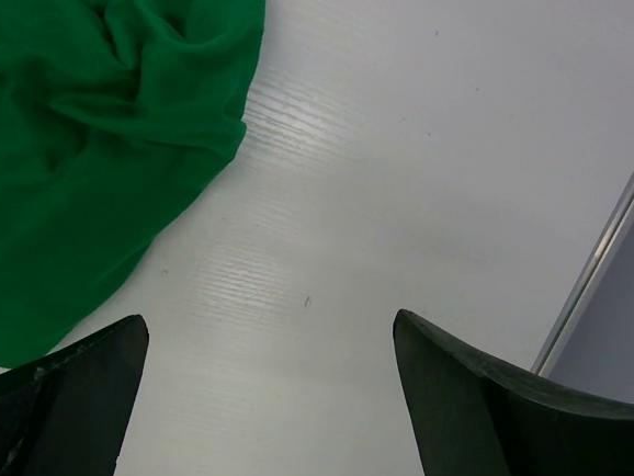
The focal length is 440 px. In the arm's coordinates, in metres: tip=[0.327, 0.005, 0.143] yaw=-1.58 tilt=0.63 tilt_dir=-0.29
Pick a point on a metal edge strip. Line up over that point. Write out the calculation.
Metal edge strip: pixel (590, 285)
Going straight down, the gripper lands at: (238, 247)
Offset right in the image ≈ 0.263 m
Offset up in the image ≈ -0.047 m
Image right, in the arm's axes = (cos(yaw), sin(yaw)) = (cos(-1.58), sin(-1.58)) = (-0.009, -1.000)
Image up, in the arm's axes = (-sin(yaw), cos(yaw)) = (1.000, -0.009)
Move = offset right * image right + offset up * image up = 0.263 * (-0.009, -1.000) + (-0.047) * (1.000, -0.009) = (-0.049, -0.263) m
New position = tip + move = (0.327, 0.005) + (-0.049, -0.263) = (0.278, -0.258) m
Length of the move = sqrt((-0.049)^2 + (-0.263)^2) = 0.268 m
Lined up before the move (within 0.02 m)? 0.268 >= 0.02, so no
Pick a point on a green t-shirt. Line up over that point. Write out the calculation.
Green t-shirt: pixel (65, 165)
Going straight down, the gripper lands at: (238, 247)
Offset right in the image ≈ -0.080 m
Offset up in the image ≈ 0.051 m
Image right, in the arm's axes = (cos(yaw), sin(yaw)) = (cos(-1.58), sin(-1.58)) = (-0.009, -1.000)
Image up, in the arm's axes = (-sin(yaw), cos(yaw)) = (1.000, -0.009)
Move = offset right * image right + offset up * image up = -0.080 * (-0.009, -1.000) + 0.051 * (1.000, -0.009) = (0.052, 0.080) m
New position = tip + move = (0.327, 0.005) + (0.052, 0.080) = (0.379, 0.085) m
Length of the move = sqrt(0.052^2 + 0.080^2) = 0.095 m
Lined up before the move (within 0.02 m)? 0.095 >= 0.02, so no
